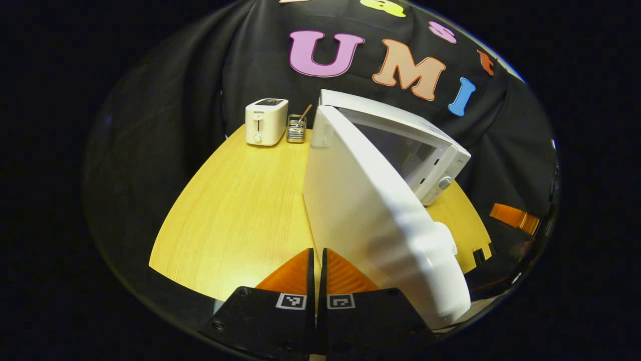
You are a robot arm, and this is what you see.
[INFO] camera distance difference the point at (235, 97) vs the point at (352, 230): 45.5 cm
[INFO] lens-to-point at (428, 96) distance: 52.7 cm
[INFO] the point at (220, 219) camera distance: 29.9 cm
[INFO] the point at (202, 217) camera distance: 28.7 cm
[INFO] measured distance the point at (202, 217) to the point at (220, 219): 4.9 cm
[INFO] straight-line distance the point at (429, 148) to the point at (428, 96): 48.7 cm
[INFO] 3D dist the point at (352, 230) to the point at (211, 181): 41.1 cm
